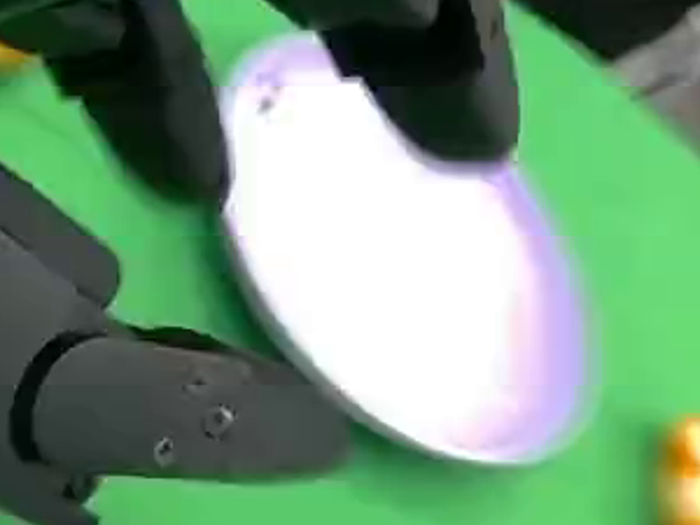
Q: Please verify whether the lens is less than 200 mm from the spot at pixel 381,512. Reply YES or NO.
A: NO
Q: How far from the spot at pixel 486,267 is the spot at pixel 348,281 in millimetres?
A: around 89 mm
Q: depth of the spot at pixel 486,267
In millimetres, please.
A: around 427 mm
